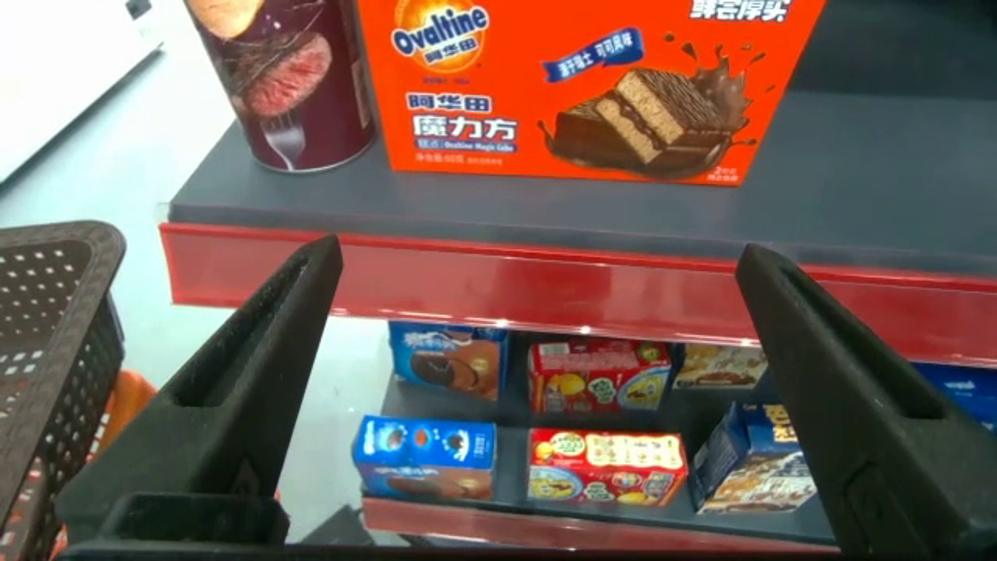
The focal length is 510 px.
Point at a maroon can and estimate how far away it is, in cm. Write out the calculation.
Location: (282, 45)
Edges: (226, 90), (359, 66)
Span in the image = sqrt((359 - 226)**2 + (90 - 66)**2) = 135 px
Actual span ~ 6.1 cm
Distance = focal length * actual span / span in the image = 510 * 6.1 / 135 = 23.0 cm
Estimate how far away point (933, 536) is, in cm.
6.8
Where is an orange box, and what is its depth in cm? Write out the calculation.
Location: (558, 88)
Edges: (376, 92), (782, 92)
Span in the image = 782 - 376 = 406 px
Actual span ~ 16.9 cm
Distance = focal length * actual span / span in the image = 510 * 16.9 / 406 = 21.2 cm
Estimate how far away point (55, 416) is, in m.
0.233
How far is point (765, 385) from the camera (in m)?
0.595
